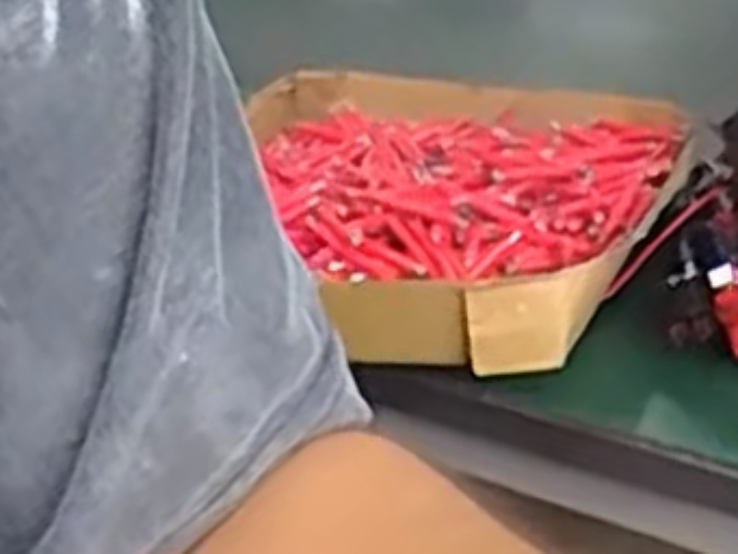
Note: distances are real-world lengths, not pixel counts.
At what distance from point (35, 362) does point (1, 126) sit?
0.159 feet

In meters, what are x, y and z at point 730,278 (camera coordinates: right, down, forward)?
(0.138, 0.000, 0.535)

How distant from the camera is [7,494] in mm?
290

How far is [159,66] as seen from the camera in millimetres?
275

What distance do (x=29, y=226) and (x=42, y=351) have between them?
1.03 inches

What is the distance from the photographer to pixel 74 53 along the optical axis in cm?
26.1

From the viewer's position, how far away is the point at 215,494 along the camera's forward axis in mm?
298

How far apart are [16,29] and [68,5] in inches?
0.44

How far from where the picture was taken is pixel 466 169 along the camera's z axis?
2.215ft

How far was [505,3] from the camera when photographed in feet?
6.04

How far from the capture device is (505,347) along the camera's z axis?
51.1 cm

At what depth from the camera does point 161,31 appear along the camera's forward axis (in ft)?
0.90

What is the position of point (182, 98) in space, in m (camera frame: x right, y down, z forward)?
(-0.035, -0.033, 0.276)

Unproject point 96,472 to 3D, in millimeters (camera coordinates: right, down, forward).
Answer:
(-53, 38, 278)

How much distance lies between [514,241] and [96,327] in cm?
34.0

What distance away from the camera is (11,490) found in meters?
0.29
